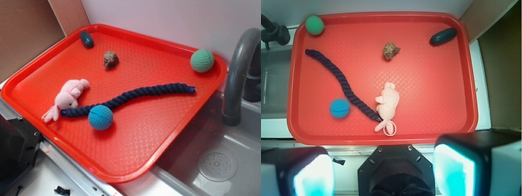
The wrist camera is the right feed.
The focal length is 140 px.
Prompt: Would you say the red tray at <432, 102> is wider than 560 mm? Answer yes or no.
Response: No.

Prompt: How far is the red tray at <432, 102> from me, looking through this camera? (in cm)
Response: 29.9

